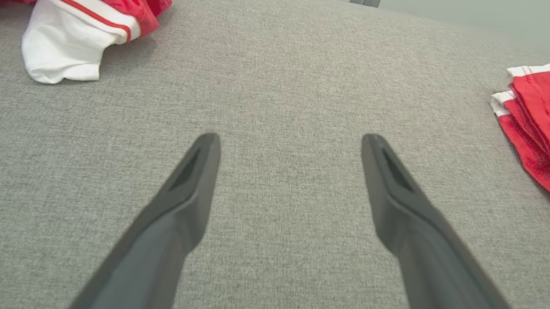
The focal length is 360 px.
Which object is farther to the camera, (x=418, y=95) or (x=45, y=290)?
(x=418, y=95)

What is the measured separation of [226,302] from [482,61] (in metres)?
0.355

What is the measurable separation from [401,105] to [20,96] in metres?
0.260

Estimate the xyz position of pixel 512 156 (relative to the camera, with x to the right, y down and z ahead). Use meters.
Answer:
(0.176, 0.001, 0.257)

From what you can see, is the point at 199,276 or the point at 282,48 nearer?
the point at 199,276

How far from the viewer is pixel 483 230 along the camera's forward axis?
208mm

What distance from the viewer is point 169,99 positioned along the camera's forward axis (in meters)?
0.227

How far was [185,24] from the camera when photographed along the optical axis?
29.4 cm

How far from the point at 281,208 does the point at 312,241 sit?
0.079 ft

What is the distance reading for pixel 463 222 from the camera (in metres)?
0.209

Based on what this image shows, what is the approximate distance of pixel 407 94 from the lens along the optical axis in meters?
0.284

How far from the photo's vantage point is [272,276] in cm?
17.1

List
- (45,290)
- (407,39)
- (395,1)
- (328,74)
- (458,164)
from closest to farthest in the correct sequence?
(45,290)
(458,164)
(328,74)
(407,39)
(395,1)

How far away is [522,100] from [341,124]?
148 mm

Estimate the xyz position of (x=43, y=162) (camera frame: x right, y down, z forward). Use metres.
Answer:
(-0.120, 0.004, 0.182)

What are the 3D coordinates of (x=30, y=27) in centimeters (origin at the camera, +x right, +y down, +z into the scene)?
(-17.0, -8.9, 23.6)

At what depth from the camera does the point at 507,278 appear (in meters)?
0.192

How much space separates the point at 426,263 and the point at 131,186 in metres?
0.152

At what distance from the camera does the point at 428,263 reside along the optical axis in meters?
0.073

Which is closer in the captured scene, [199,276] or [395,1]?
[199,276]

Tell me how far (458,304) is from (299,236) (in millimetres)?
123

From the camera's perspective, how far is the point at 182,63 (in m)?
0.255

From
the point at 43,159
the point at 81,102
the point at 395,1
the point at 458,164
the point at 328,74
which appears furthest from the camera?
the point at 395,1
